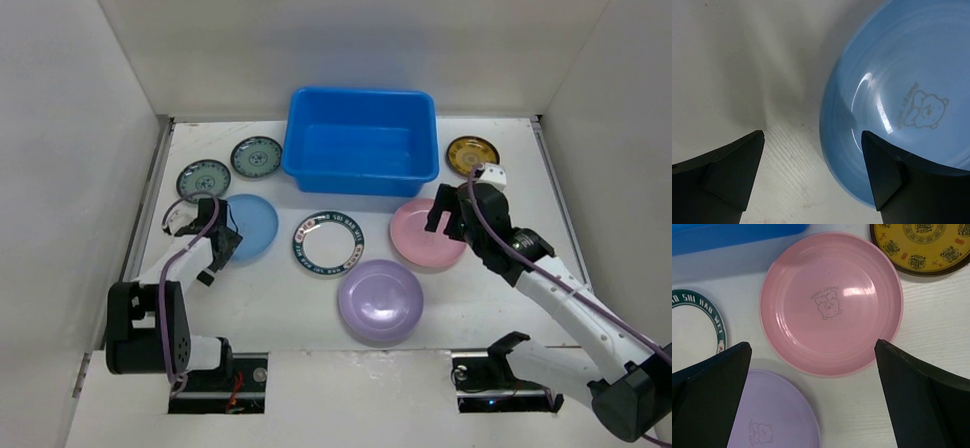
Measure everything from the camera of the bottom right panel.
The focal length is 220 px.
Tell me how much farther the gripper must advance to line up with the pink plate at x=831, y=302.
5.5 inches

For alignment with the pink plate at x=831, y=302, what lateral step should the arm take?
right 0.9 inches

